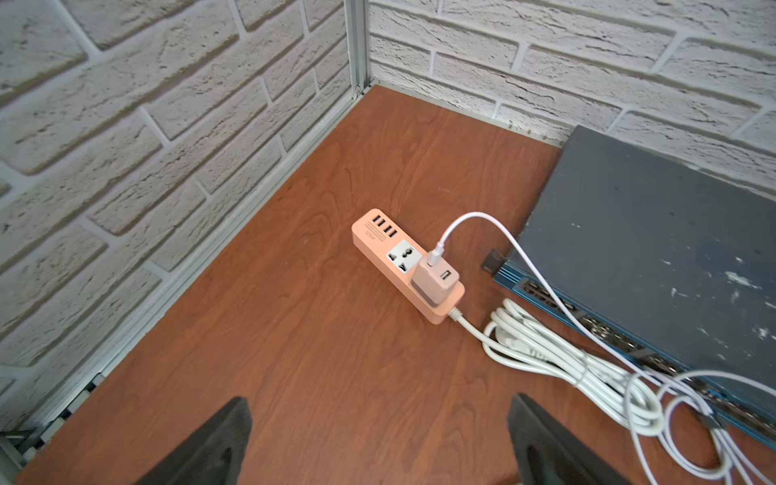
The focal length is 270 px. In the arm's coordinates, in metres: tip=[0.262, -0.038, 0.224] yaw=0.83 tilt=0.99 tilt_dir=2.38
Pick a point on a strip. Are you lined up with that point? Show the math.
Strip: pixel (400, 258)
Spot straight below the gripper: (377, 414)
Offset right in the image: about 0.028 m
Offset up in the image: about 0.153 m
Image right, in the arm's axes = (cos(yaw), sin(yaw)) = (cos(0.83), sin(0.83)) = (0.675, 0.738)
Image up, in the arm's axes = (-sin(yaw), cos(yaw)) = (-0.738, 0.675)
Move = offset right * image right + offset up * image up = 0.028 * (0.675, 0.738) + 0.153 * (-0.738, 0.675) = (-0.094, 0.124) m
Goal = tip + move = (0.262, -0.038) + (-0.094, 0.124) = (0.168, 0.086) m
Length of the move = sqrt((-0.094)^2 + 0.124^2) = 0.156 m
Lined up (within 0.02 m)? 0.156 >= 0.02, so no
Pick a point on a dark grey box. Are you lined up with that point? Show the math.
Dark grey box: pixel (654, 260)
Spot straight below the gripper: (377, 414)
Offset right in the image: about 0.324 m
Offset up in the image: about 0.144 m
Image right, in the arm's axes = (cos(yaw), sin(yaw)) = (cos(0.83), sin(0.83)) = (0.675, 0.738)
Image up, in the arm's axes = (-sin(yaw), cos(yaw)) = (-0.738, 0.675)
Move = offset right * image right + offset up * image up = 0.324 * (0.675, 0.738) + 0.144 * (-0.738, 0.675) = (0.112, 0.336) m
Goal = tip + move = (0.262, -0.038) + (0.112, 0.336) = (0.374, 0.298) m
Length of the move = sqrt(0.112^2 + 0.336^2) = 0.354 m
Lined up (within 0.02 m)? 0.354 >= 0.02, so no
